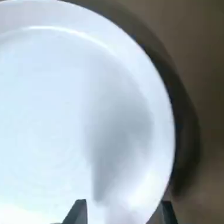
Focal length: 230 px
What planar nudge makes the fingers point straight at the round white plate at x=48, y=122 in cm?
5.4 cm left, 5.9 cm up.
What's the along-axis gap between the gripper tips and the round white plate at x=48, y=122 in cm?
Roughly 1.3 cm.
